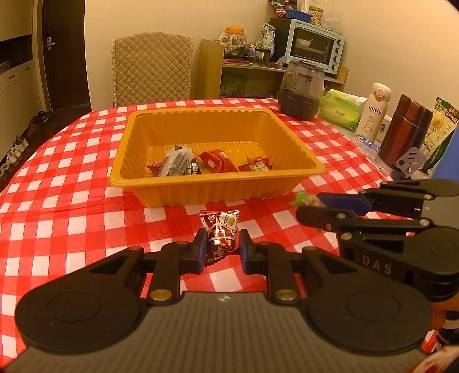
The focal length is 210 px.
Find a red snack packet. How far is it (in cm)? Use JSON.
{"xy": [215, 159], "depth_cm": 32.9}
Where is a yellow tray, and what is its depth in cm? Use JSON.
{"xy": [243, 132], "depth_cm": 41.9}
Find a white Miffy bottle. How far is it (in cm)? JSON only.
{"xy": [376, 104], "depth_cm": 44.9}
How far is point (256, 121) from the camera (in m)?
0.414
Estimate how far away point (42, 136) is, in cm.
176.9
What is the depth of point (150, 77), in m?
0.986
